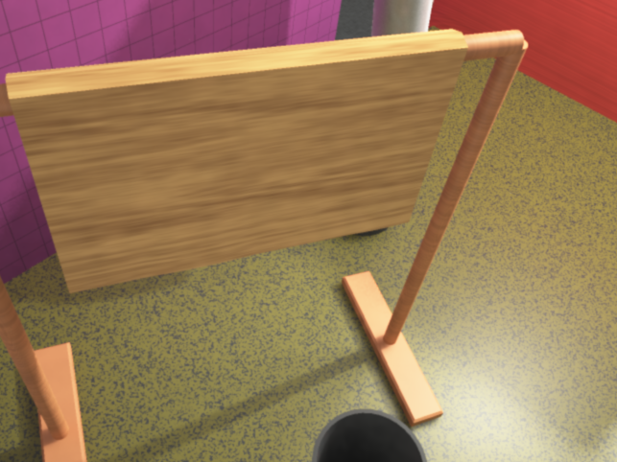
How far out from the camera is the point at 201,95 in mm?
268

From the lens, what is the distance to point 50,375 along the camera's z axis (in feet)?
1.645

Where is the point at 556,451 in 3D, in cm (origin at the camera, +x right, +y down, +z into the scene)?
(21.6, 19.3, 52.2)

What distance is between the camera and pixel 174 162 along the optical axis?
291mm

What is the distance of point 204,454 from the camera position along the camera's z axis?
1.593 ft

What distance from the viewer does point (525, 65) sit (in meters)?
0.905

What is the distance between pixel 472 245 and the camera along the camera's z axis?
26.33 inches

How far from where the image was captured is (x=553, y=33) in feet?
2.793

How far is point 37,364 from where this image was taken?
1.279 feet

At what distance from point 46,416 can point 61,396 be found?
57 mm

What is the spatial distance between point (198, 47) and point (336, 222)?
0.601 m

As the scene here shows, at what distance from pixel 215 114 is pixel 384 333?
13.57 inches

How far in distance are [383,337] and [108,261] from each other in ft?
1.005

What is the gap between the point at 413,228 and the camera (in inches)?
26.59

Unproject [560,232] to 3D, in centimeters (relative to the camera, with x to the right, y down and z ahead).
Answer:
(29.5, 0.2, 69.9)

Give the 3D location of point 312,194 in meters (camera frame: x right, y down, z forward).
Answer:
(0.002, -0.021, 0.344)
